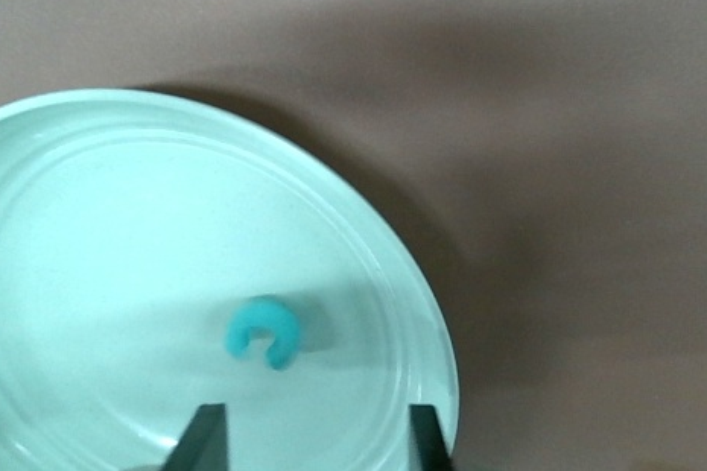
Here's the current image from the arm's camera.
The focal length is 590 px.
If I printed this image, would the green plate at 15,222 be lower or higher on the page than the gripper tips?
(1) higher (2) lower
1
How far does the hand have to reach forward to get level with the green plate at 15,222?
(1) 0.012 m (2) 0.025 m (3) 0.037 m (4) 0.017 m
3
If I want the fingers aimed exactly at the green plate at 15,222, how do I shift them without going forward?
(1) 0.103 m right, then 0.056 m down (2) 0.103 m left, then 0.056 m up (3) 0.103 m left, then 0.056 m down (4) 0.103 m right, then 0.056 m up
2
